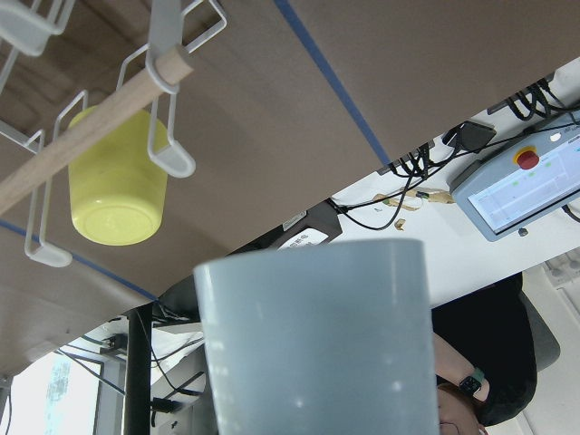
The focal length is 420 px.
Compute the depth of the surface at (170, 391) in camera coordinates.
[A] 1.609 m
[B] 0.751 m
Answer:
[B] 0.751 m
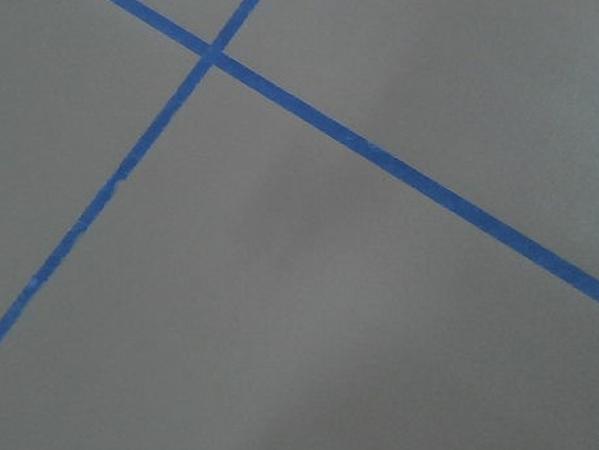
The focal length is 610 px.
Compute the depth of the surface at (238, 294) in camera coordinates.
[A] 0.355 m
[B] 0.733 m
[C] 0.172 m
Answer:
[A] 0.355 m
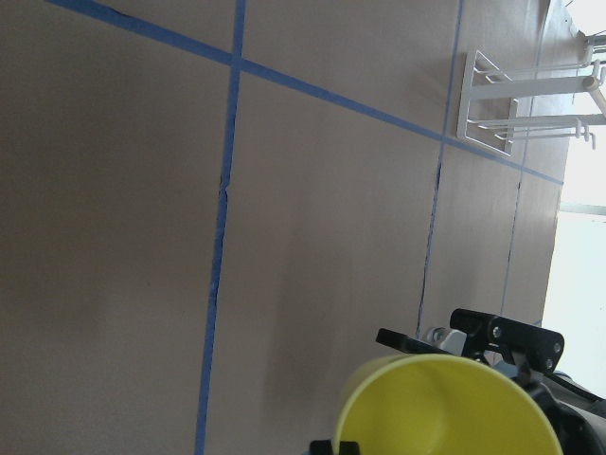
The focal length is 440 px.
Compute the depth of the surface at (194, 222) in camera coordinates.
[A] 1.224 m
[B] 0.803 m
[C] 0.346 m
[D] 0.527 m
Answer:
[C] 0.346 m
